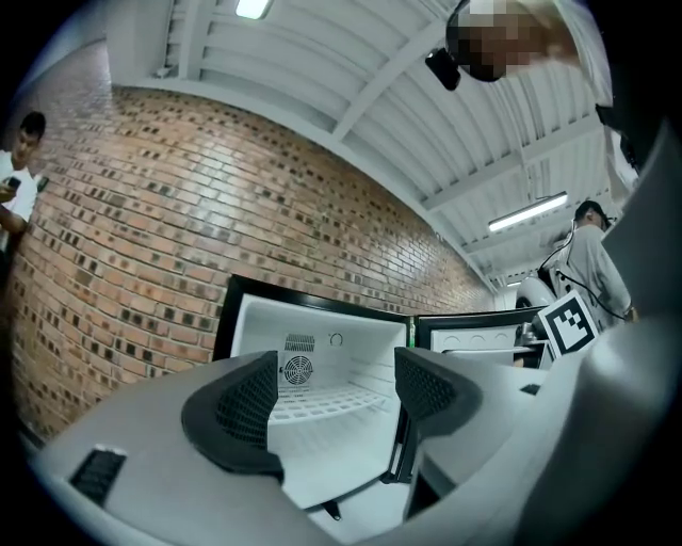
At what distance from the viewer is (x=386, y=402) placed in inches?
13.51

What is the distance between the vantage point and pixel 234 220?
2.129 ft

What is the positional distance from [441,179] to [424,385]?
2495 mm

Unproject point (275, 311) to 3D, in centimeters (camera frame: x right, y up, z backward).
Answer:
(-10.2, -6.7, -24.4)

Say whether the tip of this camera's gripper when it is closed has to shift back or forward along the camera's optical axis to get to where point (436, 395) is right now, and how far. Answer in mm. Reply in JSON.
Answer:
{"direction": "back", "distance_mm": 59}

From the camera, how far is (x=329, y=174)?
1079mm

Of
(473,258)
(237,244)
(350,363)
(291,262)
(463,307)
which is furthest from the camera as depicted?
(473,258)

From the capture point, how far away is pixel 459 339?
1.017ft

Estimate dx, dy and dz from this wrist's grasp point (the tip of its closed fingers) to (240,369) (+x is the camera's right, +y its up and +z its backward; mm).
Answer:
(-51, 10, 53)

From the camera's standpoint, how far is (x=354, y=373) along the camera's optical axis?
0.459m

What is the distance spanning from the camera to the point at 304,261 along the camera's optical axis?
0.799m

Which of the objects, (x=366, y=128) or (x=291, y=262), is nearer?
(x=291, y=262)

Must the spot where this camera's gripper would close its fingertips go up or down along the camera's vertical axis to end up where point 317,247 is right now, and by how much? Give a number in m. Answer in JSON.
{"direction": "up", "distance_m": 0.174}

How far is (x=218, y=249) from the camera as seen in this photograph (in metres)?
0.586

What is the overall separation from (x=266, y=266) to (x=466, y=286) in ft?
9.954

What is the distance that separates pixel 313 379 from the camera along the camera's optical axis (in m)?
0.415

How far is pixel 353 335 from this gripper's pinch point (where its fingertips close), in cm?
45.0

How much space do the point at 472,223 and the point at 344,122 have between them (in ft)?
8.293

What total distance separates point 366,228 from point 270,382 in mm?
1155

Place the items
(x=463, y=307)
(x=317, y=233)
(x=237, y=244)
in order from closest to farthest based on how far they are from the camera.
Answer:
(x=237, y=244), (x=317, y=233), (x=463, y=307)

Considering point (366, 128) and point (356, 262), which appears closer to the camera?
point (356, 262)

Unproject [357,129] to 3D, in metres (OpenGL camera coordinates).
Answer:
(0.193, 1.457, -1.351)

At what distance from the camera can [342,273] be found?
0.920m

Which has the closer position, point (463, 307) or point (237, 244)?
point (237, 244)

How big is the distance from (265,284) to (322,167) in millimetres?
1133

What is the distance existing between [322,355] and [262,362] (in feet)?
1.448

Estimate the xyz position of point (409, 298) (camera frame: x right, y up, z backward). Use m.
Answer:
(0.587, -0.233, -1.261)
